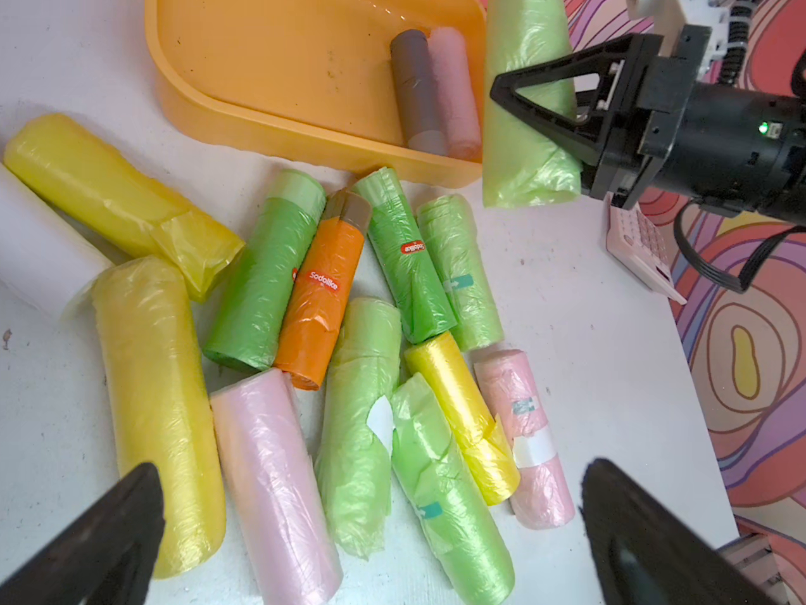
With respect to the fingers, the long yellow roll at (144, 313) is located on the left.
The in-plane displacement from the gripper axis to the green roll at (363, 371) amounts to 0.3 cm left and 12.3 cm down.
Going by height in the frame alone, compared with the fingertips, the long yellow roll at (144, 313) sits higher.
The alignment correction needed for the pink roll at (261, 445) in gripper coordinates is 6.3 cm left and 12.7 cm down.
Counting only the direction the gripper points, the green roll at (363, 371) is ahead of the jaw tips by 17.1 cm.
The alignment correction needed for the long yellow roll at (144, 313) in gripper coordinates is 12.8 cm left and 5.4 cm down.
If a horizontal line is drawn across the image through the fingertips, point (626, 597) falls below it.
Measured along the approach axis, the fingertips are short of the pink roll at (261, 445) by 11.5 cm.
